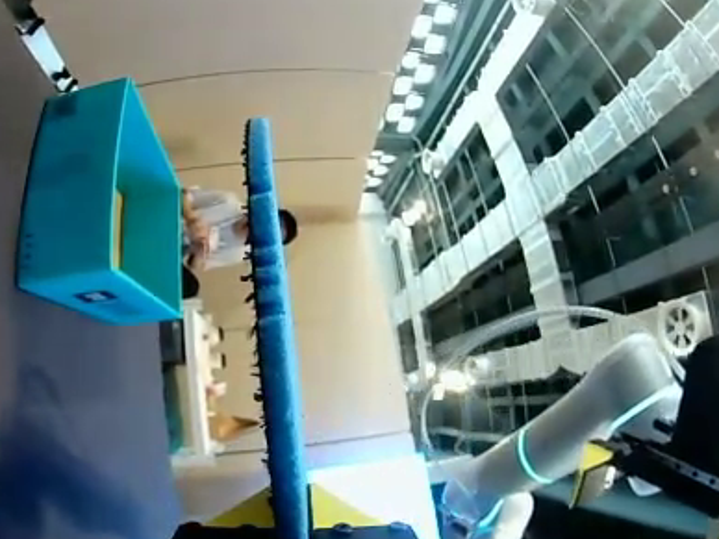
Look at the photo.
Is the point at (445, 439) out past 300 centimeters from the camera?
Yes.
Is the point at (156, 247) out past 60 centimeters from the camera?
Yes.
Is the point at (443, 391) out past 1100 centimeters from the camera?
No.
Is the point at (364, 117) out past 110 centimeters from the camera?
Yes.
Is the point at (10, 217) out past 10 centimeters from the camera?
Yes.
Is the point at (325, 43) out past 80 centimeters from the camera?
Yes.
